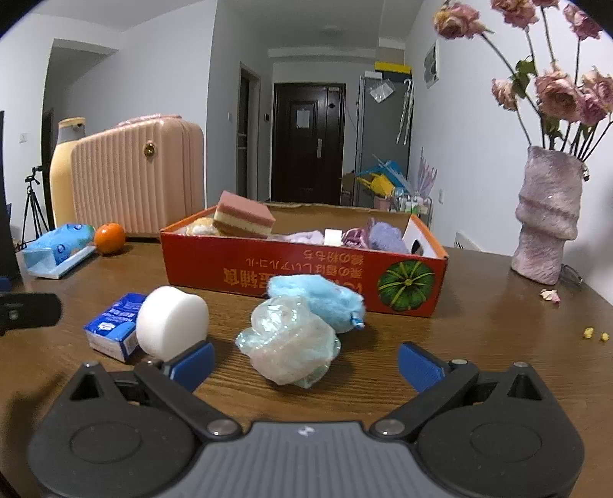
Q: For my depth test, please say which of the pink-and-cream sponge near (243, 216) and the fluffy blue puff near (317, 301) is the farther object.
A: The pink-and-cream sponge
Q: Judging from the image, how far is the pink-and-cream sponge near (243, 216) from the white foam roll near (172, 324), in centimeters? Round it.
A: About 17 centimeters
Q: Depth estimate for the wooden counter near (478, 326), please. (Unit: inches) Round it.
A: About 11 inches
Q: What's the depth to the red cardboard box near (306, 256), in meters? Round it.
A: About 0.29 meters
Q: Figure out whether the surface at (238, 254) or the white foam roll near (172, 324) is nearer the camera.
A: The white foam roll near (172, 324)
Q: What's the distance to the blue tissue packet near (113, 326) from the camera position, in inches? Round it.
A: About 8 inches
